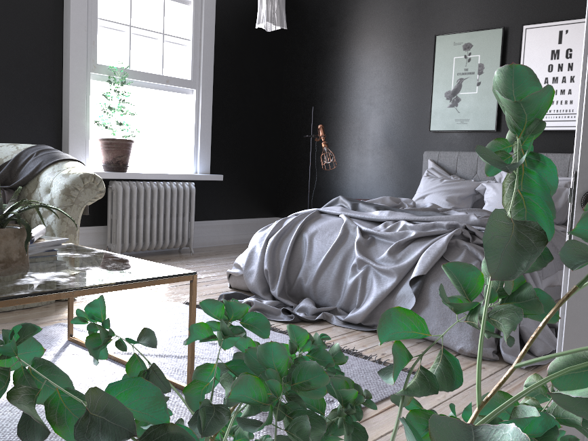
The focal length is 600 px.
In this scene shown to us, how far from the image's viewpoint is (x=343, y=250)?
14.3ft

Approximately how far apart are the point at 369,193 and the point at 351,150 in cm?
60

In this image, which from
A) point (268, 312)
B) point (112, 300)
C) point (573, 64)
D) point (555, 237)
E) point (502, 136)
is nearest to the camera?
point (268, 312)

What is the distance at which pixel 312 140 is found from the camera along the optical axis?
804cm

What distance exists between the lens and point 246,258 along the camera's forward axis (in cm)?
475

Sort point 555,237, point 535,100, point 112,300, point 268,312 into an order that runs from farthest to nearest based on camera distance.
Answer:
point 555,237 > point 112,300 > point 268,312 > point 535,100

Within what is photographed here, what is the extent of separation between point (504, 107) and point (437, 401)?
272cm

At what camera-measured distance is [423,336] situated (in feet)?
1.21

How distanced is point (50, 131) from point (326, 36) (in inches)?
147

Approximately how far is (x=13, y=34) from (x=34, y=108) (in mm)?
685

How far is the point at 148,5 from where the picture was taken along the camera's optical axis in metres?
6.50

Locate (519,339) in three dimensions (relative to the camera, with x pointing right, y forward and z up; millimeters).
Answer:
(1460, 3899, -770)

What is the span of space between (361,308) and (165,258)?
10.1 feet

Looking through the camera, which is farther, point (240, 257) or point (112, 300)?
point (240, 257)

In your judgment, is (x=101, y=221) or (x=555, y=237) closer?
(x=555, y=237)

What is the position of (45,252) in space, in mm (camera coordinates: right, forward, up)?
(-1202, 2902, -153)

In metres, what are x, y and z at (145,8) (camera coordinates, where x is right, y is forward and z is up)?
(-1.60, 6.48, 2.29)

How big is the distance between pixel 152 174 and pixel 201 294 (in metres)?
2.14

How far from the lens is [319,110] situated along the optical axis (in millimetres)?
7939

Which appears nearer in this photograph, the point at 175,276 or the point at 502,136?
the point at 175,276

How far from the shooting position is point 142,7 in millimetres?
6450

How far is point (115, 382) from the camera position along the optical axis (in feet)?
0.96

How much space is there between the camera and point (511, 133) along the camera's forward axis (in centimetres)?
33
